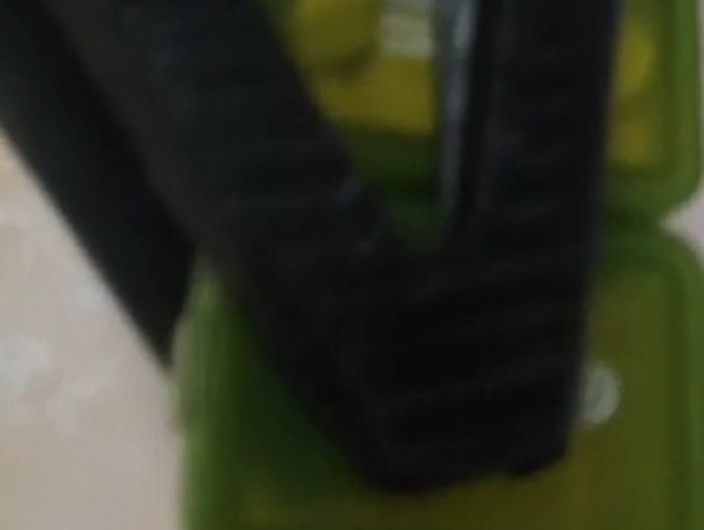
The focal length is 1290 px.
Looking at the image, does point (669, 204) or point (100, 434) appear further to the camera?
point (100, 434)

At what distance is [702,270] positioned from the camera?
0.099 m

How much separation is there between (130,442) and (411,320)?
155 mm

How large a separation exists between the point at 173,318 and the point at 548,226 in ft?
0.111

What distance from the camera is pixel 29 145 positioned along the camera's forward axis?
4.30 inches

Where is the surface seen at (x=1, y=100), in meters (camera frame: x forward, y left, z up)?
(0.110, 0.030, 0.014)

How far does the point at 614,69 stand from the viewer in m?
0.090

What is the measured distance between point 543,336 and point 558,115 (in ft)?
0.050

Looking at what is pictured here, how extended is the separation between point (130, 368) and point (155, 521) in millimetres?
28

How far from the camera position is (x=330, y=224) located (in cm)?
8.2

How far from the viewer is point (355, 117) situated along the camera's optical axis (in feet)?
0.316

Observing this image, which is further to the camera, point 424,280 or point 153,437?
point 153,437

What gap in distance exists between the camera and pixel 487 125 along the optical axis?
8.7 centimetres

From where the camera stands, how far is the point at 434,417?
8.4 cm

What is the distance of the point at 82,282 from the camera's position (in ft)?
0.780

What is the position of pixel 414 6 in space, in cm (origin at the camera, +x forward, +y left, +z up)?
(9.8, -0.5, 2.0)

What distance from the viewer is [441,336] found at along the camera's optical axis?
0.084m

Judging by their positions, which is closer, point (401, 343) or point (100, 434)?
point (401, 343)

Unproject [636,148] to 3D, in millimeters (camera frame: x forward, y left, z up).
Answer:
(100, -22, 9)
